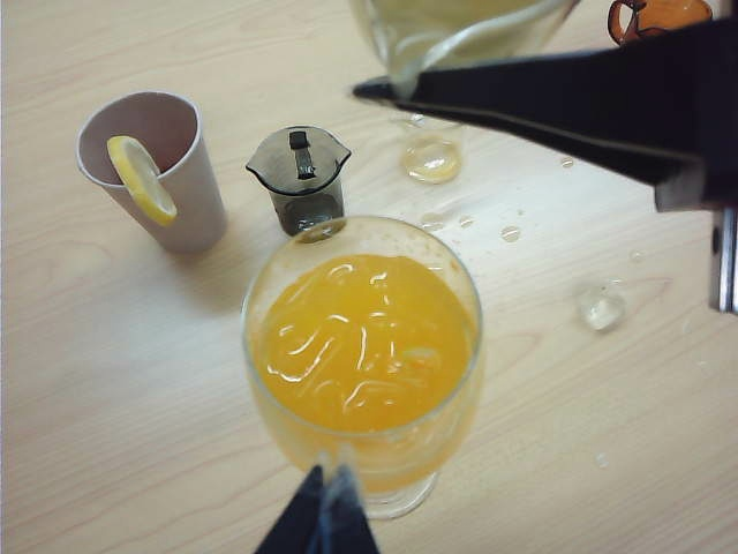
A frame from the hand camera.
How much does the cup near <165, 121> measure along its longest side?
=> 10.3 cm
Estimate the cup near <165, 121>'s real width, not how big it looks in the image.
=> 6.3 cm
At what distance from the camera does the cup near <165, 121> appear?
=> 34.5 cm
